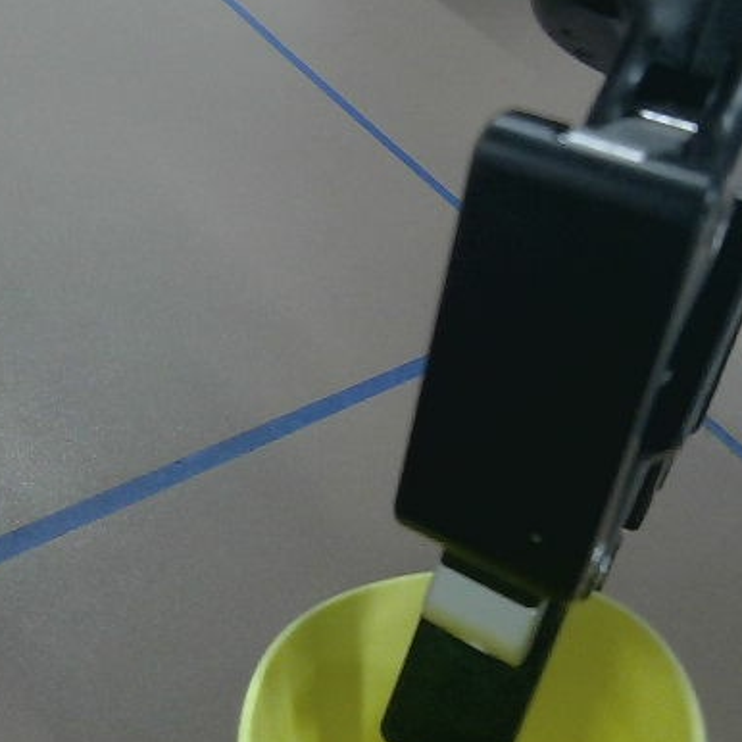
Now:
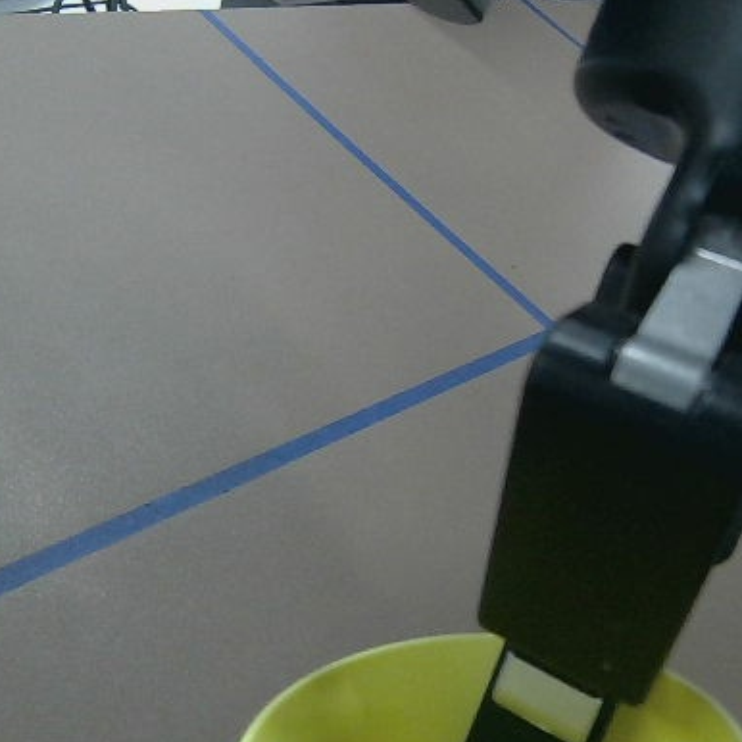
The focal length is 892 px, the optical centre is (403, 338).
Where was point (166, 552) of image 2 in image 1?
[196, 506]
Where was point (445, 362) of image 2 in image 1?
hidden
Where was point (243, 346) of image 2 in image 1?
[264, 313]
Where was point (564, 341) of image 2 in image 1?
moved
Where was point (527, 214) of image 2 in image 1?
hidden
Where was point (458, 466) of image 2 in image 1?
hidden
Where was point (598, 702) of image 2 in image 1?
moved
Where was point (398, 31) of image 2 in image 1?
[407, 9]
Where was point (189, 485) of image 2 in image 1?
[216, 443]
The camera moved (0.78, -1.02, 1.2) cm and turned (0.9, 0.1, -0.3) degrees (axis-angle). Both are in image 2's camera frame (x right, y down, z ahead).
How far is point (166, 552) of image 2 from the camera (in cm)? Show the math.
Match in image 1: (196, 506)
Lens distortion: small
With the camera's turn undone = (196, 506) rotated by (-0.9, -0.1, 0.3) degrees = (193, 520)
Shift in y = 520 - 552 = -32 px
Pixels from centre = 520 - 338 = 182 px
Depth = (focal length · move down - pixels from centre · move ahead) / shift = (892 · (-1.02) - 182 · 1.2) / (-32) = (-909.84 - 218.4) / (-32) = -1128.24 / (-32) = 35.3 cm
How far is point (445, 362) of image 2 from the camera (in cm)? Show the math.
Match in image 1: hidden, so can't triangulate
Estimated depth ≈ 48.7 cm
